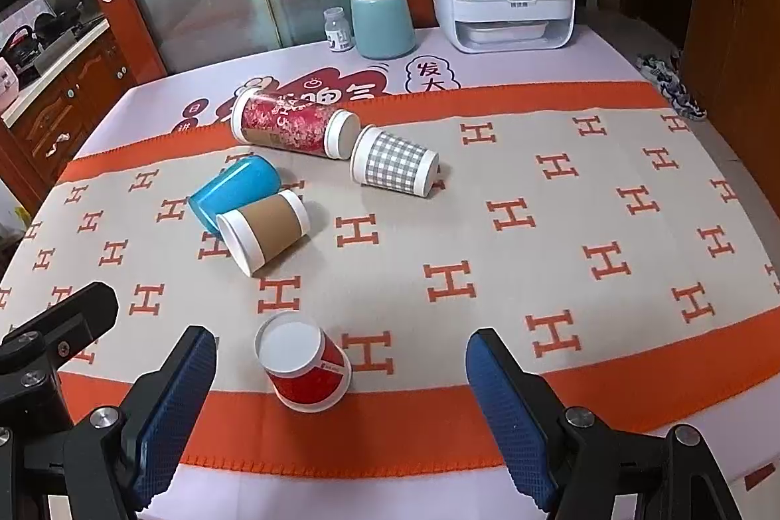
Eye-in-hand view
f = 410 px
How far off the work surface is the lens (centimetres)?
34
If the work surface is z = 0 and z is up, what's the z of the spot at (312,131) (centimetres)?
5
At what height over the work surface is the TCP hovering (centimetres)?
22
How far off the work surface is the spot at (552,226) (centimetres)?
0
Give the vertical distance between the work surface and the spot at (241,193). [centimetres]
5
